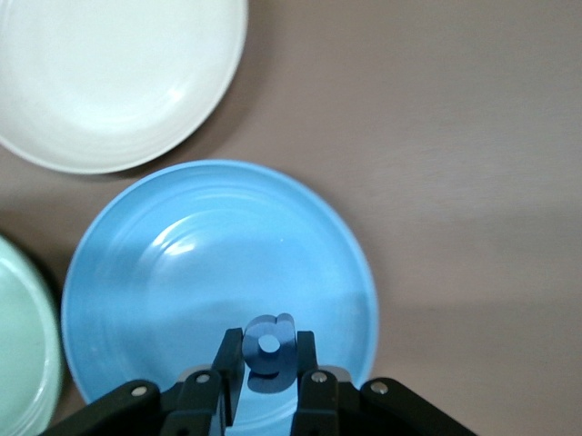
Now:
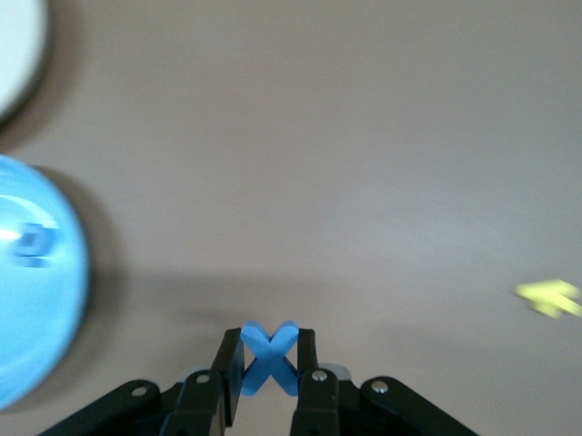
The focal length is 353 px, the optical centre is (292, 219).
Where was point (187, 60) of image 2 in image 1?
[455, 13]
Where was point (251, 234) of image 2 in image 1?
[567, 213]
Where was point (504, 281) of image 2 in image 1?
out of view
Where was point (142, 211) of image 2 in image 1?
[432, 202]
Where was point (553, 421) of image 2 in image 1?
out of view
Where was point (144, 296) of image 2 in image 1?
[450, 299]
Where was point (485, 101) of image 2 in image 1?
out of view
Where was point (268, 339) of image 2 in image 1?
moved
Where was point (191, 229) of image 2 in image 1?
[495, 216]
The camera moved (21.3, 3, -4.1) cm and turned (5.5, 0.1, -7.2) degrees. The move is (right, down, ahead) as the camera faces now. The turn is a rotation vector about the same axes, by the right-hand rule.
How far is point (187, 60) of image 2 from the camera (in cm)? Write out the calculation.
In image 1: (455, 13)
Lens distortion: small
Corrected for the turn = (455, 13) rotated by (-5.5, -0.1, 7.2) degrees = (468, 77)
Shift in x = 468 - 187 = 281 px
Pixels from centre = 468 - 292 = 176 px
Depth = (focal length · move right - pixels from centre · move ahead) / shift = (353 · 21.3 - 176 · (-4.1)) / 281 = (7518.9 - (-721.6)) / 281 = 8240.5 / 281 = 29.3 cm
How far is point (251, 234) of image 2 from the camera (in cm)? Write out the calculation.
In image 1: (567, 213)
Lens distortion: small
Corrected for the turn = (567, 213) rotated by (-5.5, -0.1, 7.2) degrees = (565, 282)
Shift in x = 565 - 251 = 314 px
Pixels from centre = 565 - 292 = 273 px
Depth = (focal length · move right - pixels from centre · move ahead) / shift = (353 · 21.3 - 273 · (-4.1)) / 314 = (7518.9 - (-1119.3)) / 314 = 8638.2 / 314 = 27.5 cm
